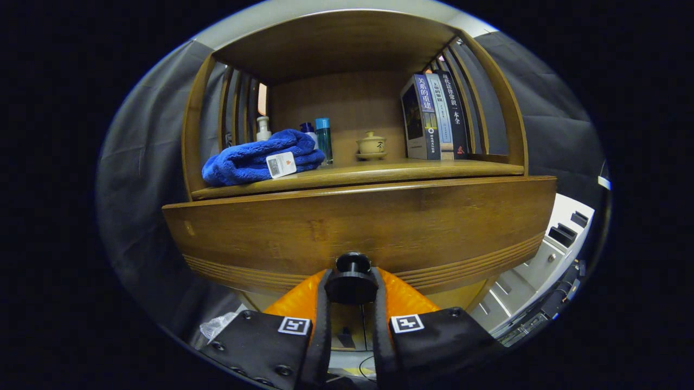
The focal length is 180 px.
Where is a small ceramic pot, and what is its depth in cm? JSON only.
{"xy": [372, 144], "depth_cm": 46.3}
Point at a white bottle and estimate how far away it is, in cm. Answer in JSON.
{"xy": [263, 134], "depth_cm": 44.7}
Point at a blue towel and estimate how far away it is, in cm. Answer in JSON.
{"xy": [237, 167], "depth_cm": 19.0}
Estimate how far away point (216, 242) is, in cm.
15.6
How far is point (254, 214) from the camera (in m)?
0.142
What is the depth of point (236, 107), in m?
0.327
